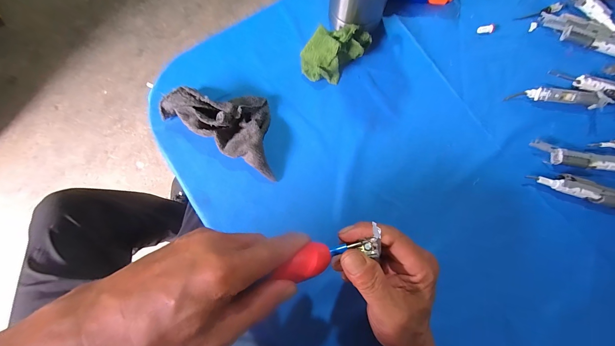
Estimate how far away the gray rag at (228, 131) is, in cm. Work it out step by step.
Edges: (159, 109), (272, 172)
Actual size ≈ 16.6 cm
Apparent size = √((272 − 159)² + (172 − 109)²) = 129 px
Focal length ≈ 270 px
Depth = focal length × actual size ÷ apparent size = 270 × 16.6 ÷ 129 = 34.7 cm
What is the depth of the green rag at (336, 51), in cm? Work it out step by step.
Edges: (352, 24), (312, 81)
Actual size ≈ 9.7 cm
Apparent size = √((352 − 312)² + (81 − 24)²) = 70 px
Depth = focal length × actual size ÷ apparent size = 270 × 9.7 ÷ 70 = 37.4 cm
